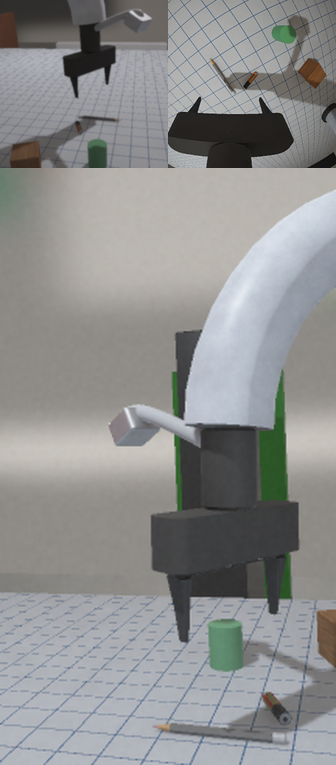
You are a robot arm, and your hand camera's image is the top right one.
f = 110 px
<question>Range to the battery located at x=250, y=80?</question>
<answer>Approx. 24.9cm.</answer>
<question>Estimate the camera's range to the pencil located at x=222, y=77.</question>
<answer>Approx. 23.7cm.</answer>
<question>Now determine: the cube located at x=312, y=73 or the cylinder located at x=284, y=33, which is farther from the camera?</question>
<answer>The cube.</answer>
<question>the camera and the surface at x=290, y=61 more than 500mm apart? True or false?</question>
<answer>False.</answer>
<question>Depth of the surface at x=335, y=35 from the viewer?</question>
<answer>Approx. 24.2cm.</answer>
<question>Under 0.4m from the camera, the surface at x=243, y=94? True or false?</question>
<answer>True.</answer>
